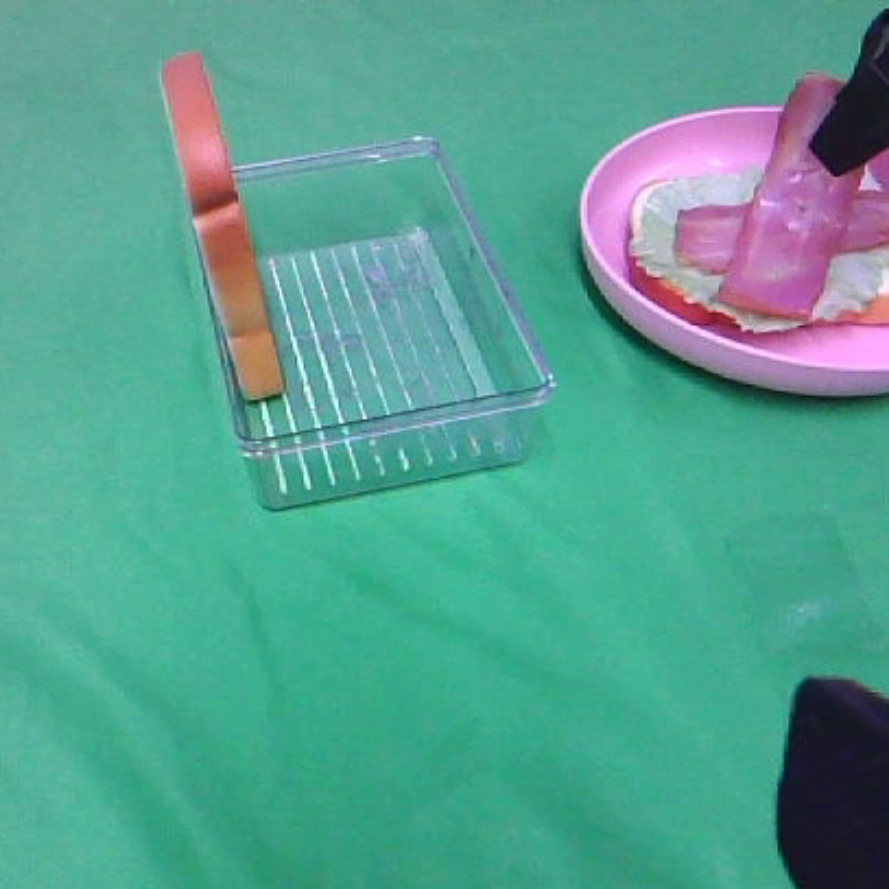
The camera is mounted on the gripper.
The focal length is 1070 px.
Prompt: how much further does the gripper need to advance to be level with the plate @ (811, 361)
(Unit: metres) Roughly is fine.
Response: 0.35 metres.

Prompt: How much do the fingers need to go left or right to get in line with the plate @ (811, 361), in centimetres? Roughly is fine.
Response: Right by 20 centimetres.

